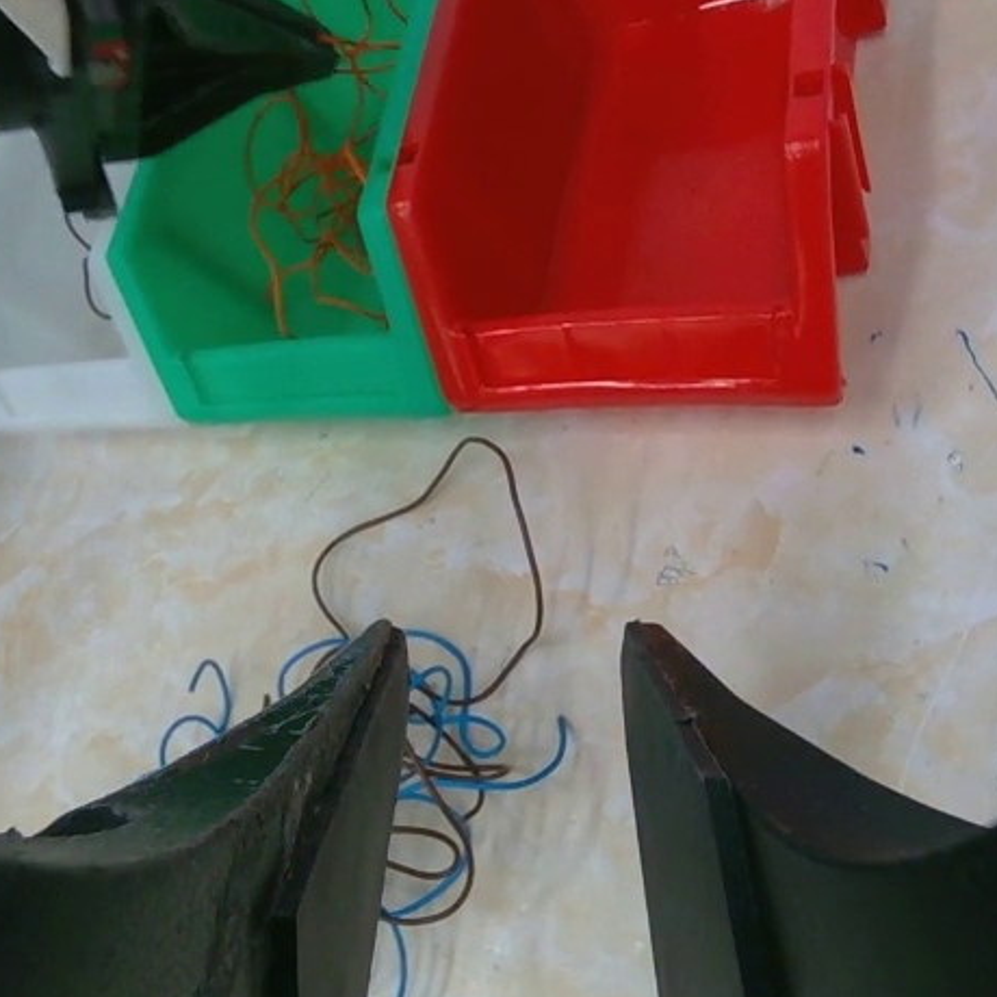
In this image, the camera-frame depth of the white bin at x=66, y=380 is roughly 14.8 inches.
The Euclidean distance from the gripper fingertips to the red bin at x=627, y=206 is 8.6 inches.
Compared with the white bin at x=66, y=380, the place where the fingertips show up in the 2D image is lower.
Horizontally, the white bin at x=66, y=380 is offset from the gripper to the left.
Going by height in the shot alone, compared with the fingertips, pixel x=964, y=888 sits lower.
